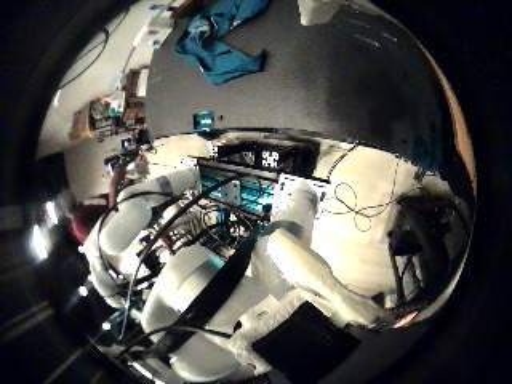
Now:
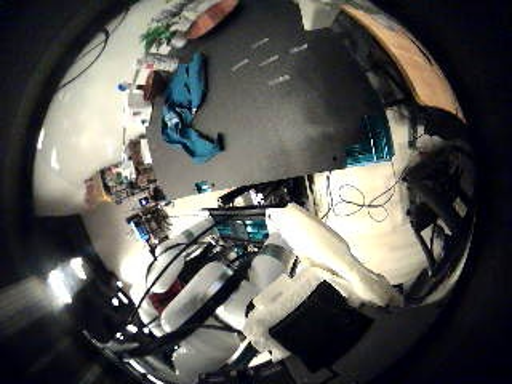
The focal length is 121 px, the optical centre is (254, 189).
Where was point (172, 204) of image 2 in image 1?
[154, 150]
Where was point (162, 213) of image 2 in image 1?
[142, 159]
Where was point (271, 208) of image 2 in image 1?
[288, 175]
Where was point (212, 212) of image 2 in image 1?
[200, 161]
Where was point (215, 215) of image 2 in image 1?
[204, 166]
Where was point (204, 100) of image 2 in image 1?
[255, 19]
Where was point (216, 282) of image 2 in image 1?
[202, 274]
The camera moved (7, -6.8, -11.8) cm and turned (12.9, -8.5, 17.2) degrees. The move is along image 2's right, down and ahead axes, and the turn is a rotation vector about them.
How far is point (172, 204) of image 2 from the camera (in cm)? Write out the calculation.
In image 1: (154, 150)
Lens distortion: too large to triangulate
Depth ≈ 271.1 cm
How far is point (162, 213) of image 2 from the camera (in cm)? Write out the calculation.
In image 1: (142, 159)
Lens distortion: too large to triangulate
Depth ≈ 353.7 cm
